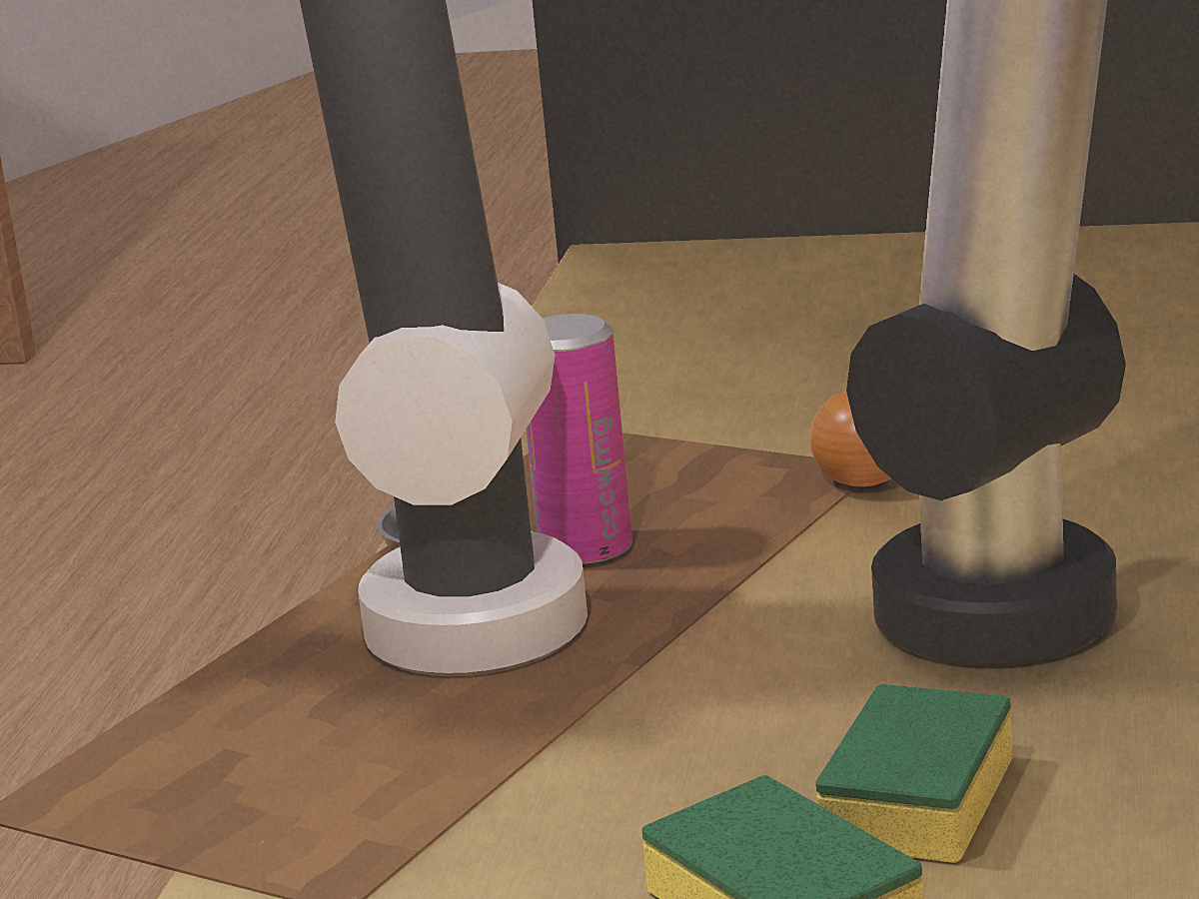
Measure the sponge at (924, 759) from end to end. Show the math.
Actual span ≈ 6.9 cm
Edge pixels: (853, 722), (993, 794)
Span in the image = √((993 - 853)² + (794 - 722)²) = 157 px
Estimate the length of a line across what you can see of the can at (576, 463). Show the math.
Actual span ≈ 14.0 cm
Edge pixels: (563, 315), (586, 566)
Span in the image = √((586 - 563)² + (566 - 315)²) = 252 px
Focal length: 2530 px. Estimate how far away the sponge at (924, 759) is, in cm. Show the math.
Distance = focal length × actual span / span in the image = 2530 × 6.9 / 157 = 111.2 cm
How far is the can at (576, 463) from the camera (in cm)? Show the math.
Distance = focal length × actual span / span in the image = 2530 × 14.0 / 252 = 140.6 cm
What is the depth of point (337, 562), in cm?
309.6
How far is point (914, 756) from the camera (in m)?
1.103
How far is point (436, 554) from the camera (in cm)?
129.1
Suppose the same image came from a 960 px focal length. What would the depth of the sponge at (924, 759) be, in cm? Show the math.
Distance = focal length × actual span / span in the image = 960 × 6.9 / 157 = 42.2 cm
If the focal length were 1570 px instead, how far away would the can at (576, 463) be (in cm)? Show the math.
Distance = focal length × actual span / span in the image = 1570 × 14.0 / 252 = 87.2 cm
